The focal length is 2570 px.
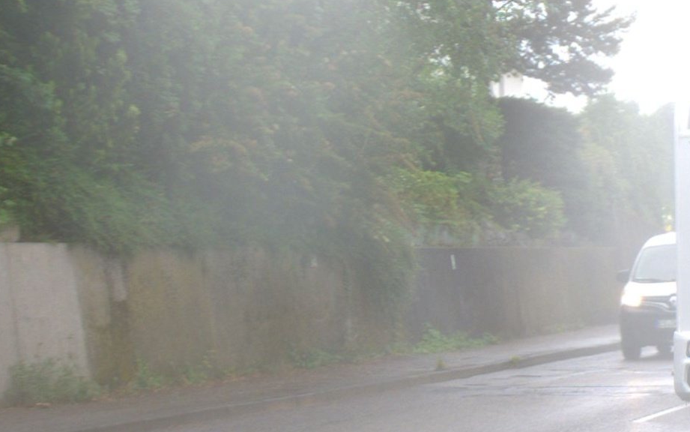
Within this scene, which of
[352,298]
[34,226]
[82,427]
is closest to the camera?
[82,427]

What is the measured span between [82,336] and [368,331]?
9111mm

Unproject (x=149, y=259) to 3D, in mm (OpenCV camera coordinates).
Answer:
(-2048, 459, 26971)

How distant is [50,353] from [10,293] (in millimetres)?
916

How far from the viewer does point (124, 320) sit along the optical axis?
2614cm

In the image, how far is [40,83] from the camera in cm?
2563

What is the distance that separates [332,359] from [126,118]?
6618 millimetres

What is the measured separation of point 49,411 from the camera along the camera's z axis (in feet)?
72.2

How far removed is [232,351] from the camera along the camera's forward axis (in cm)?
2876

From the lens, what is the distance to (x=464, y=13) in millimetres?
34700

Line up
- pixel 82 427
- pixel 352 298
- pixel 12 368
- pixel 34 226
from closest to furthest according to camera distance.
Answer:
pixel 82 427 < pixel 12 368 < pixel 34 226 < pixel 352 298

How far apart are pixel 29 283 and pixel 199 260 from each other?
4.50m

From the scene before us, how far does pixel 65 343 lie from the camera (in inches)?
970

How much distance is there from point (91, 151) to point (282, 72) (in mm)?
3994

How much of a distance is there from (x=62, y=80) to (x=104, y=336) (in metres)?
2.56

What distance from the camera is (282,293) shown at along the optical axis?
3083 cm

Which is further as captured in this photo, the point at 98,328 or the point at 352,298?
the point at 352,298

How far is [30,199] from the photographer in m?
24.8

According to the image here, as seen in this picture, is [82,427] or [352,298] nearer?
[82,427]

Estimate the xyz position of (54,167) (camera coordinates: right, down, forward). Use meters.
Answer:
(-2.89, -0.48, 25.64)

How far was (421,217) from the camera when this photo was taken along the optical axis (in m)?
33.4

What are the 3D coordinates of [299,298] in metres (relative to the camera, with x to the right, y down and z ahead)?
(-0.56, 1.00, 31.57)
